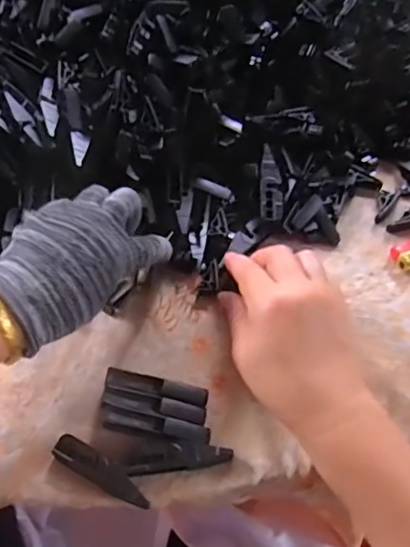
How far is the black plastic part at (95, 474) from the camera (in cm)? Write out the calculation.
Edges: (55, 444), (149, 504)
Actual span ≈ 6.8 cm
Span in the image = √((149 - 55)² + (504 - 444)²) = 112 px
Focal length ≈ 530 px
Distance = focal length · actual span / span in the image = 530 · 6.8 / 112 = 32.2 cm
